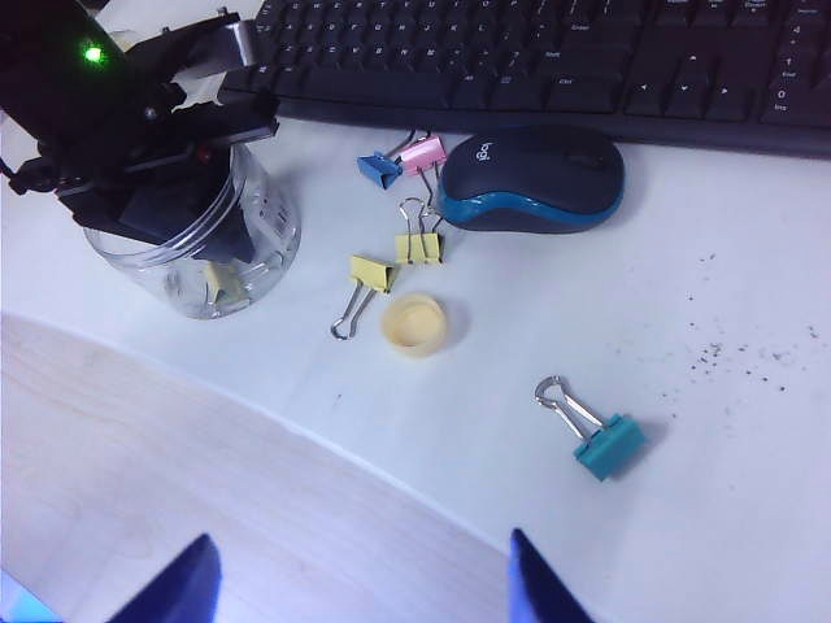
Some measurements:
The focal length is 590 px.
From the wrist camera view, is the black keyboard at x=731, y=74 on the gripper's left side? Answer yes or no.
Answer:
No.
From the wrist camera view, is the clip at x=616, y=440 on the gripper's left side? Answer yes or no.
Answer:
No.
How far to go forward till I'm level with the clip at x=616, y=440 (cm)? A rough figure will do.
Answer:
12
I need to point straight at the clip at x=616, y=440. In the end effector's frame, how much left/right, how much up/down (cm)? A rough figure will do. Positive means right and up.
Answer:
8, -9
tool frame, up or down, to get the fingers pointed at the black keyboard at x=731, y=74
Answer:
up
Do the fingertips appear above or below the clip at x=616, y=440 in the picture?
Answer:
Below.
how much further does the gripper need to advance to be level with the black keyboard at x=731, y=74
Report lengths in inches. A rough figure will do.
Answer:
10
